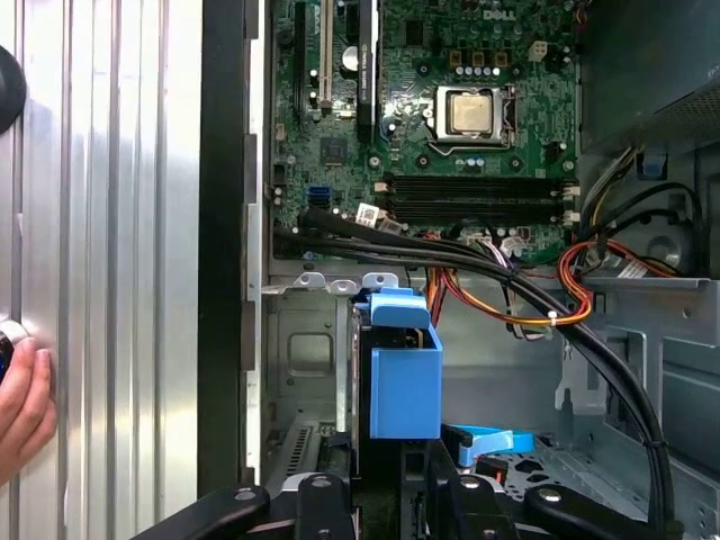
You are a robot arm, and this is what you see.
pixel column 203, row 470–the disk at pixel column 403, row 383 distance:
0.123 m
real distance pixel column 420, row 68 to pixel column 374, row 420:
0.314 m
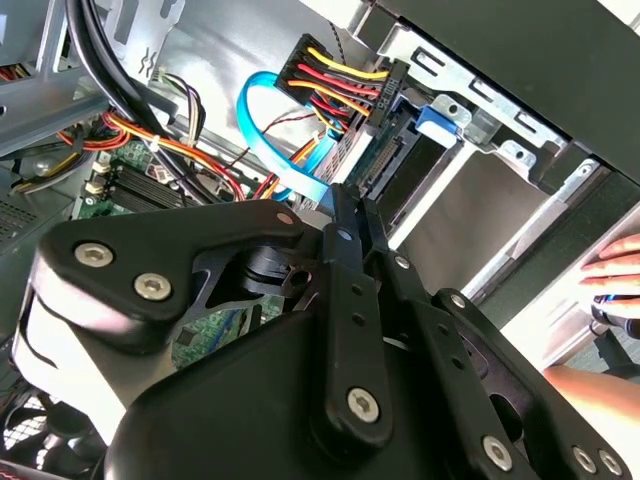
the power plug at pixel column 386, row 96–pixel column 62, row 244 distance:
0.106 m
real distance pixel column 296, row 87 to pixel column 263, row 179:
0.182 m
